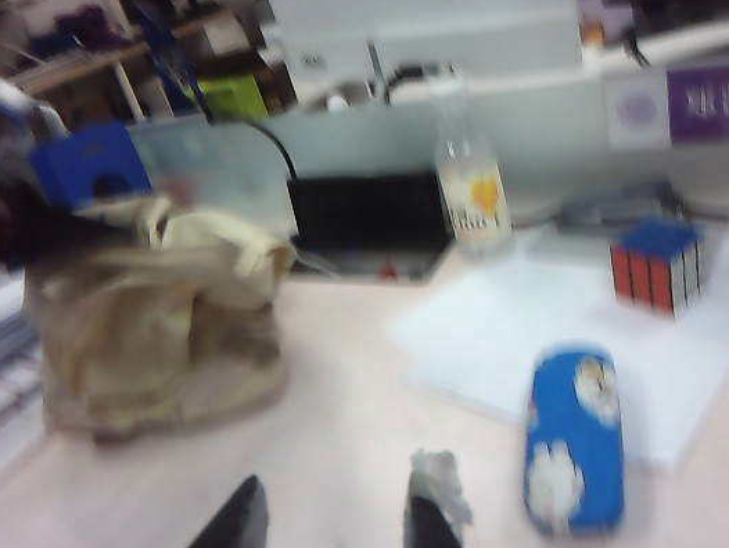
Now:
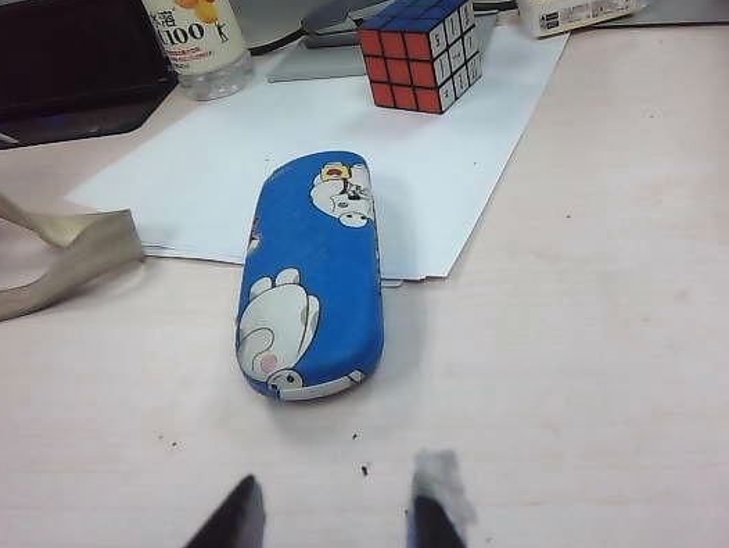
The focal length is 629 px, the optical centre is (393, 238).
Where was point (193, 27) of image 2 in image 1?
[479, 221]
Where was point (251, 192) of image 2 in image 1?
[519, 358]
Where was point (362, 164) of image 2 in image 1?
[610, 366]
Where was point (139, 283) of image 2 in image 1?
[442, 418]
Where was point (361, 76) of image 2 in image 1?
[605, 269]
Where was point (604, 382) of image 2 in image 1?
out of view
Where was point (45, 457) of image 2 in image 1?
[395, 532]
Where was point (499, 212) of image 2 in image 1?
[717, 422]
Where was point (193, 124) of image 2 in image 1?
[469, 286]
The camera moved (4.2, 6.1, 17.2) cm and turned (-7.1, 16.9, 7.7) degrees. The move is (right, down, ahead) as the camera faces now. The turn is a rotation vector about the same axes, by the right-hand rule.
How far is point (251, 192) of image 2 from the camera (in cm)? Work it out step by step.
Match in image 1: (519, 358)
Lens distortion: small
With the camera's turn undone = (519, 358) rotated by (7.1, -16.9, -7.7) degrees = (341, 272)
Disparity in x = 341 − 251 = 90 px
Pixels from centre = 341 − 393 = -52 px
Depth = (focal length × move right − pixels from centre × move ahead) ÷ disparity = (629 × 4.2 − (-52) × 17.2) ÷ 90 = (2641.8 − (-894.4)) ÷ 90 = 3536.2 ÷ 90 = 39.3 cm
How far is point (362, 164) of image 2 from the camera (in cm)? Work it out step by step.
Match in image 1: (610, 366)
Lens distortion: small
With the camera's turn undone = (610, 366) rotated by (7.1, -16.9, -7.7) degrees = (424, 265)
Disparity in y = 265 − 164 = 101 px
Pixels from centre = 265 − 238 = 27 px
Depth = (focal length × move down − pixels from centre × move ahead) ÷ disparity = (629 × 6.1 − 27 × 17.2) ÷ 101 = (3836.9 − 464.4) ÷ 101 = 3372.5 ÷ 101 = 33.4 cm
